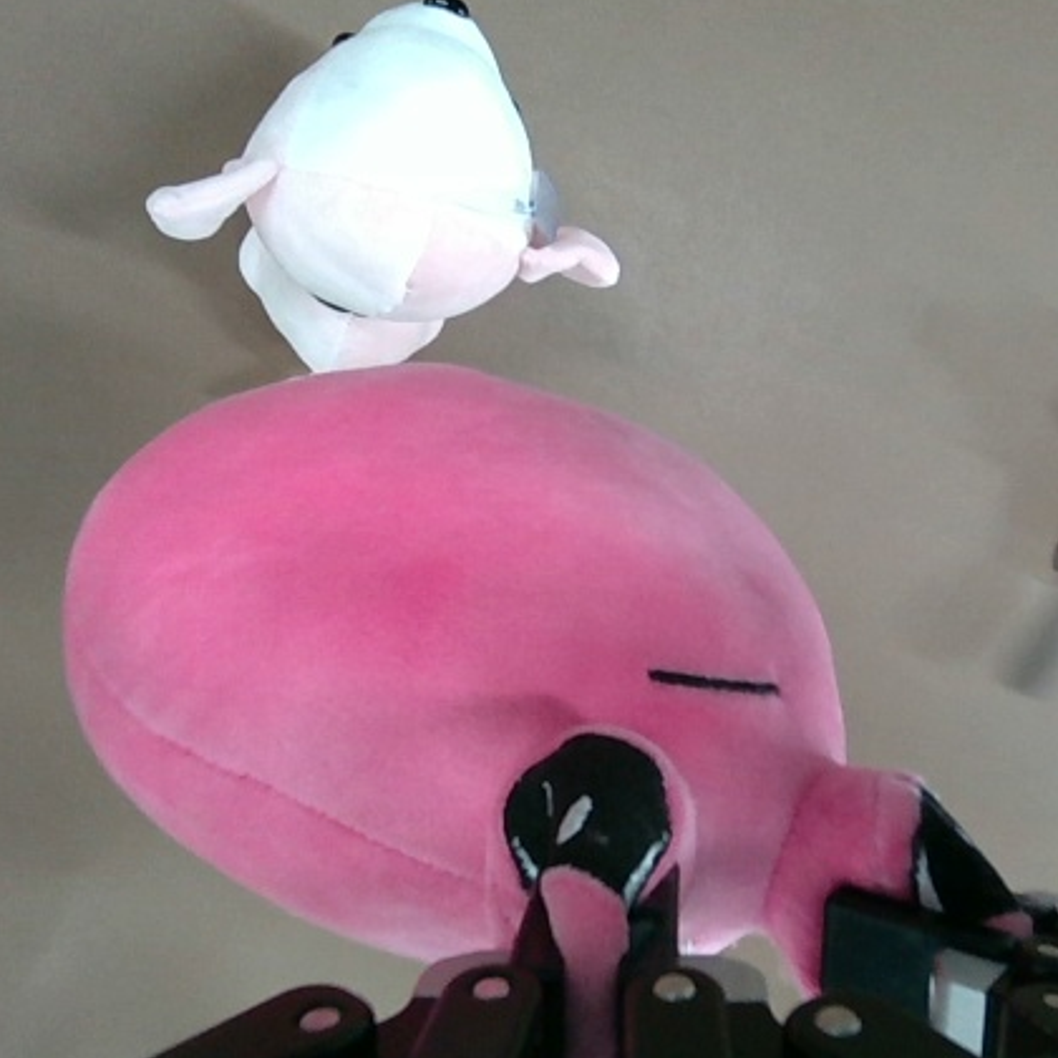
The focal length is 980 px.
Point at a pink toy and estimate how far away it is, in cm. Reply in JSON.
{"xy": [426, 638], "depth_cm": 18.9}
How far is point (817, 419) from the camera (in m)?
0.62
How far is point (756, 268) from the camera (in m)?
0.57
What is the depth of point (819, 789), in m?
0.19
